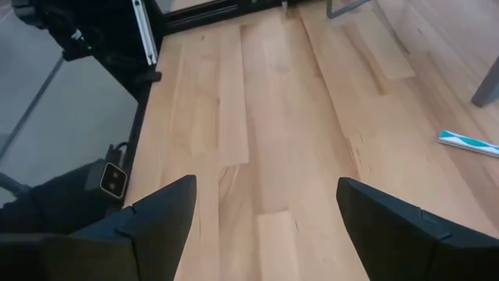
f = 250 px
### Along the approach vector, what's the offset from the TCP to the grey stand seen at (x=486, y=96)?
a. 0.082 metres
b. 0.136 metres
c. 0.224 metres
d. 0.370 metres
c.

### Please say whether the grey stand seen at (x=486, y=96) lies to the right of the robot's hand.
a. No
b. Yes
b.

